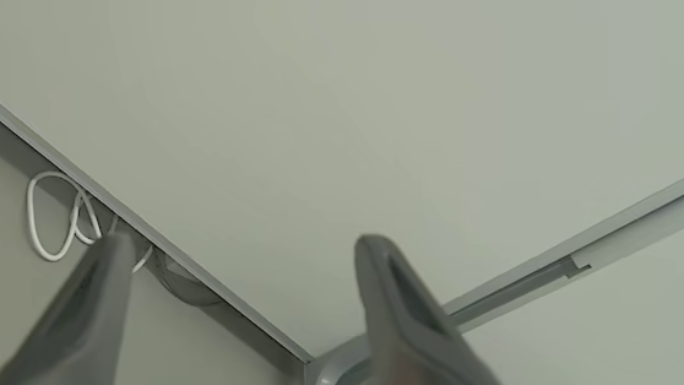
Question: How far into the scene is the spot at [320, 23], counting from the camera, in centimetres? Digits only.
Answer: 66.4

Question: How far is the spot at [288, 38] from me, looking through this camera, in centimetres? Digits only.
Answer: 67.1

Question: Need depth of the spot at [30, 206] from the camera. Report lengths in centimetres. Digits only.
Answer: 74.1

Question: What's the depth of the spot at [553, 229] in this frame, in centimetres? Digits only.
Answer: 84.7

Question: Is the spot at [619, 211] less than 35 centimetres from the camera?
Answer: No

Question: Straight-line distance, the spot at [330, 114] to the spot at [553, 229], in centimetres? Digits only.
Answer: 35.1

